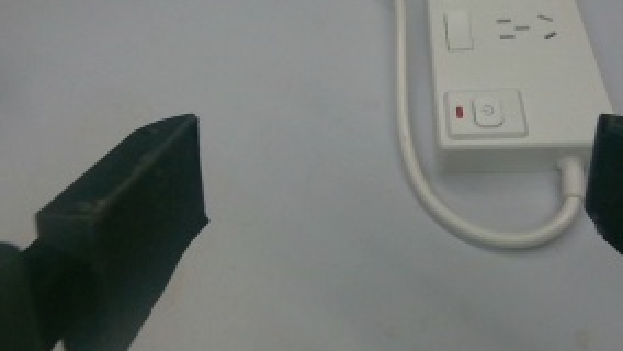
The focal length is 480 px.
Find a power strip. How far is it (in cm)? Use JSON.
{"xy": [520, 93], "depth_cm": 24.2}
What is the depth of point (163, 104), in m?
0.30
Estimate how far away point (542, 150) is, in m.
0.23
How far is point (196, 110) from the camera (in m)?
0.29
